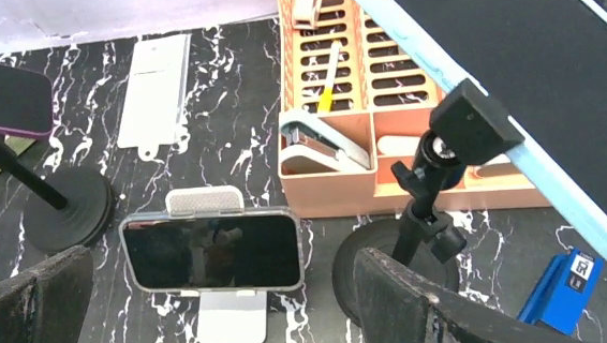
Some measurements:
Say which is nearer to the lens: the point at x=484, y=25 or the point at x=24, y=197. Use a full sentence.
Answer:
Weighing the point at x=484, y=25 against the point at x=24, y=197 for camera distance, the nearer is the point at x=484, y=25.
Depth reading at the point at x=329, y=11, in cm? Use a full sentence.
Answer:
From where the picture was taken, the point at x=329, y=11 is about 61.3 centimeters away.
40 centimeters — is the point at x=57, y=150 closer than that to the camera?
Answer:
no
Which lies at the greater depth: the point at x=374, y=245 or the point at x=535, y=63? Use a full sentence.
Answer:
Comparing the point at x=535, y=63 and the point at x=374, y=245, the more distant object is the point at x=374, y=245.
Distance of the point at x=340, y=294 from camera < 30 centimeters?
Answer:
no
